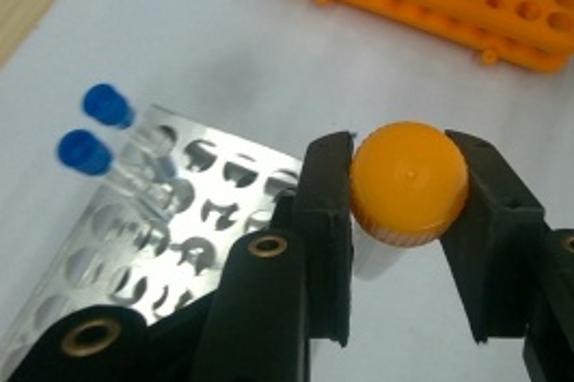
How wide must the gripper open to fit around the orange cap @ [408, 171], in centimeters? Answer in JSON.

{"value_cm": 2.1}

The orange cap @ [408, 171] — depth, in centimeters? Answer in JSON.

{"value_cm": 8.8}

